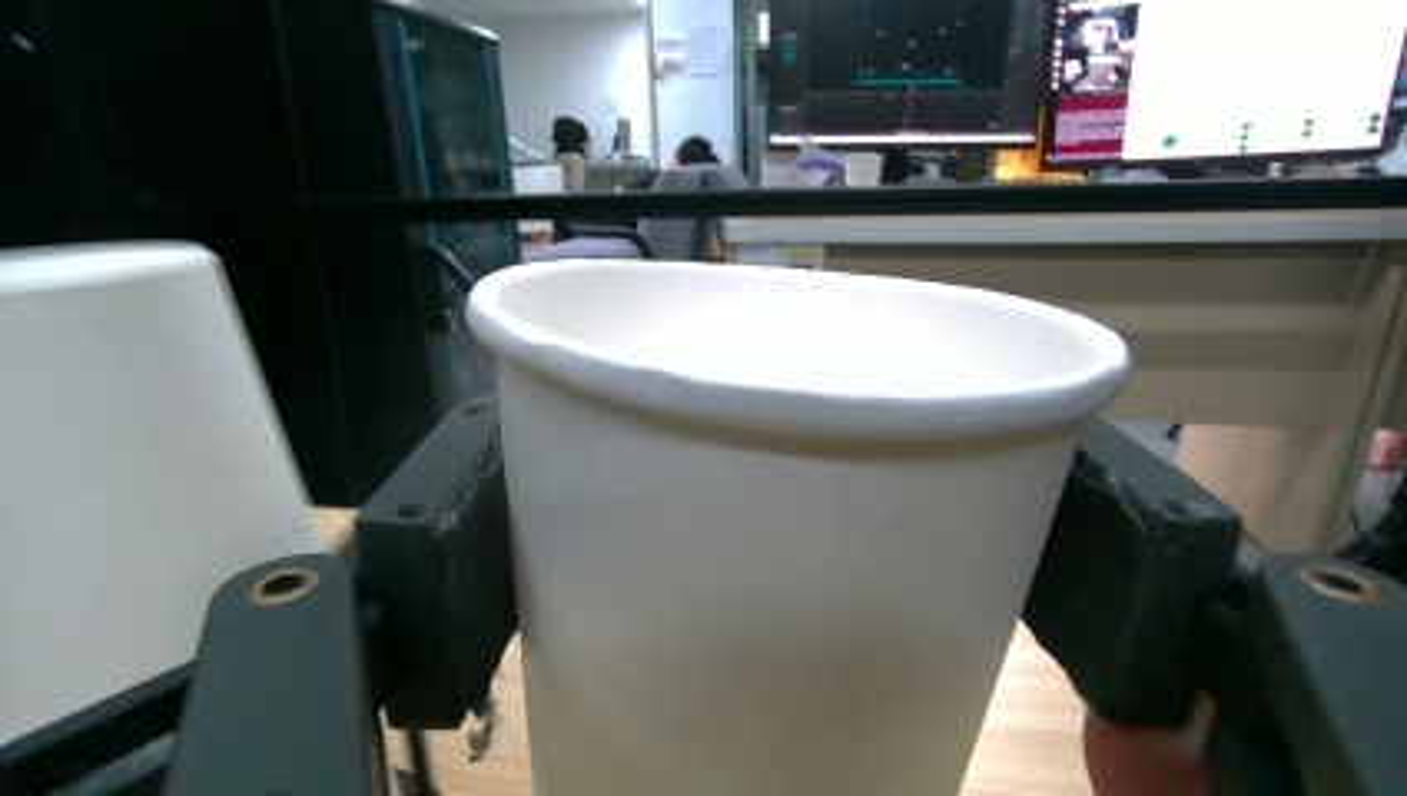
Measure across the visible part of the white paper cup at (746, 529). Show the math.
Actual span ≈ 5.2 cm
Edge pixels: (516, 529), (1046, 529)
Span in the image = 1046 − 516 = 530 px
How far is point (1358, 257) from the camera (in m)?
1.243
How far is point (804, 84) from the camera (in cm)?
160.3
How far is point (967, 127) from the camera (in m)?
1.608
